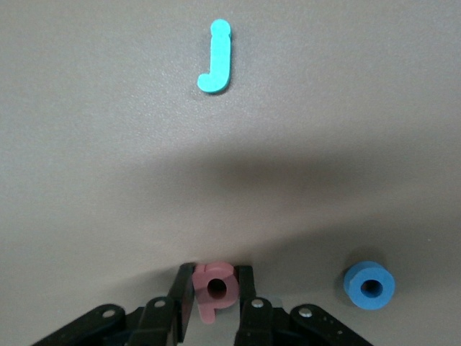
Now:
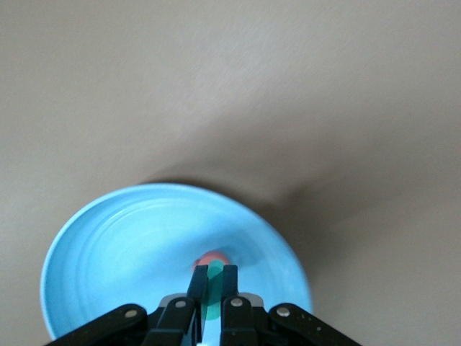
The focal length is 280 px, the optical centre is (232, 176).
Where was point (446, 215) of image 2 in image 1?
[87, 305]
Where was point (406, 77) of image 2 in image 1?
[39, 133]
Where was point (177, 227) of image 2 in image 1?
out of view
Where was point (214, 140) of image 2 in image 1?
out of view
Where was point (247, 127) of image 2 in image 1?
out of view
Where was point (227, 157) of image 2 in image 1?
out of view
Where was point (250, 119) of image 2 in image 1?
out of view
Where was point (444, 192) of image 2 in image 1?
[84, 278]
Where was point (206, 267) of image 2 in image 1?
on the gripper
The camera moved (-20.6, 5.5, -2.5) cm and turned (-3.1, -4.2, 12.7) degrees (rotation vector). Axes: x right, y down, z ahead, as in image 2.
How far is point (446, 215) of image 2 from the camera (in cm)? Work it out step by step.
Same point in image 1: (87, 305)
Lens distortion: small
With the camera's turn undone = (87, 305) rotated by (3.1, 4.2, -12.7) degrees = (143, 308)
Parallax in x = 143 - 446 = -303 px
Pixels from centre = 143 - 232 = -89 px
Depth = (focal length × move right - pixels from centre × move ahead) / parallax = (280 × (-20.6) - (-89) × (-2.5)) / (-303) = (-5768 - 222.5) / (-303) = -5990.5 / (-303) = 19.8 cm
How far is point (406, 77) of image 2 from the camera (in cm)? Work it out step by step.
Same point in image 1: (39, 133)
Lens distortion: small
With the camera's turn undone = (39, 133) rotated by (3.1, 4.2, -12.7) degrees = (61, 160)
Parallax in x = 61 - 406 = -345 px
Pixels from centre = 61 - 232 = -171 px
Depth = (focal length × move right - pixels from centre × move ahead) / parallax = (280 × (-20.6) - (-171) × (-2.5)) / (-345) = (-5768 - 427.5) / (-345) = -6195.5 / (-345) = 18.0 cm
